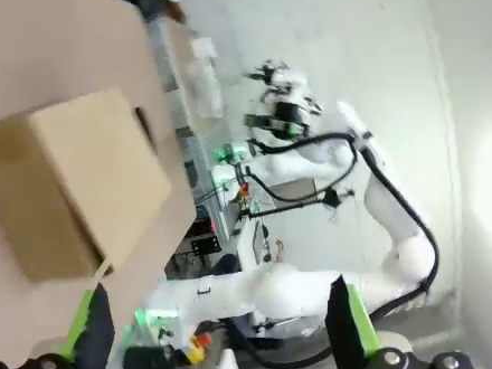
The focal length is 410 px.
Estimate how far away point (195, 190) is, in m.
2.004
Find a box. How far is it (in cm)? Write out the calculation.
Position in the image: (77, 183)
Edges: (46, 107), (107, 261)
Apparent size = √((107 - 46)² + (261 - 107)²) = 166 px
Physical size ≈ 17.2 cm
Depth = focal length × physical size / apparent size = 410 × 17.2 / 166 = 42.5 cm
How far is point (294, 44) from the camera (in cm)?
320.2
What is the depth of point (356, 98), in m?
3.229
